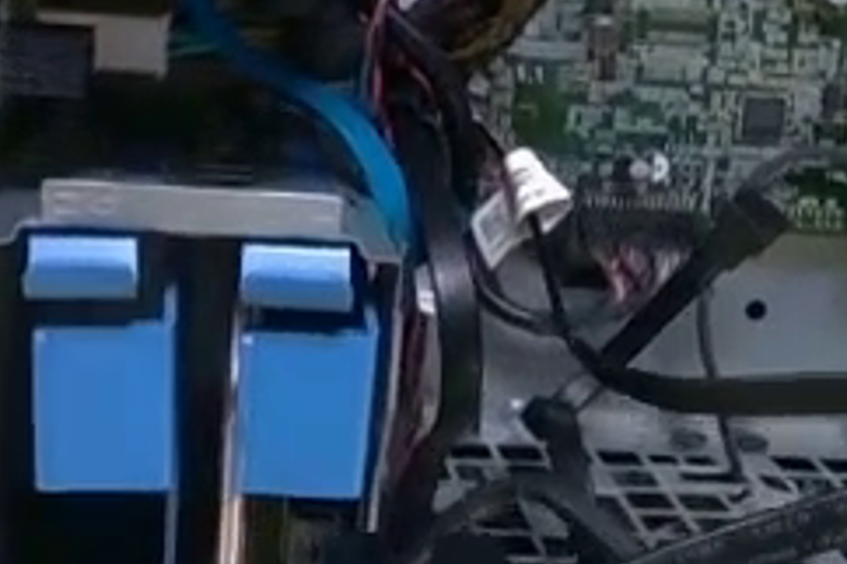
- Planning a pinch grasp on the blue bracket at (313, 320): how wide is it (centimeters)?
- 2.1 cm.
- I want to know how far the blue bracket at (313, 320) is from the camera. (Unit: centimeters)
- 21.0 cm.
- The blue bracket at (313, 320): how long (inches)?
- 1.6 in.
